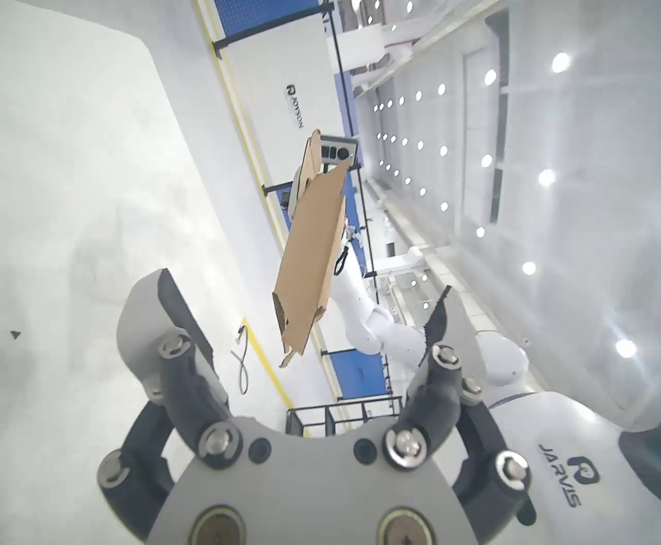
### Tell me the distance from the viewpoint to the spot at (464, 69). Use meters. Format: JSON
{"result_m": 4.64}

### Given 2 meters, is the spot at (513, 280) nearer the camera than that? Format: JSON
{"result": false}

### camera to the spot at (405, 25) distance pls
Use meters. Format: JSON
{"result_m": 4.53}

